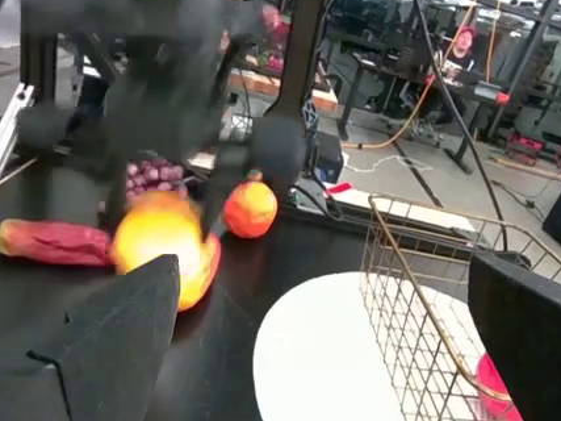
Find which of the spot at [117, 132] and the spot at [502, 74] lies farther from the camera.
The spot at [502, 74].

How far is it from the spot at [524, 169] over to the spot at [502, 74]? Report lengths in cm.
About 105.1 cm.

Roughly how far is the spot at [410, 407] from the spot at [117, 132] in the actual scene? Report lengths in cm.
About 33.9 cm.

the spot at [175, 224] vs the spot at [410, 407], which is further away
The spot at [410, 407].

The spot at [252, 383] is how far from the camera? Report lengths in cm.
About 37.2 cm.

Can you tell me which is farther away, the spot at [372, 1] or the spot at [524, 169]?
The spot at [524, 169].

